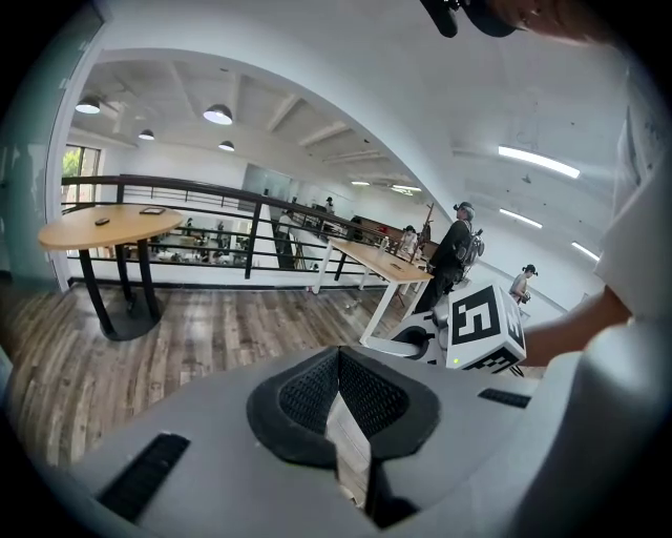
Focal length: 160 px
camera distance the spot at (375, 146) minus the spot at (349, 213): -4.38 metres
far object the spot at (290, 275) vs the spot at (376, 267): the spot at (290, 275)
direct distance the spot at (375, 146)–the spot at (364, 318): 2.34 metres
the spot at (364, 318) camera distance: 1.86 metres
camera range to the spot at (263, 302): 1.50 metres
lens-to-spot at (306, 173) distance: 6.35 metres
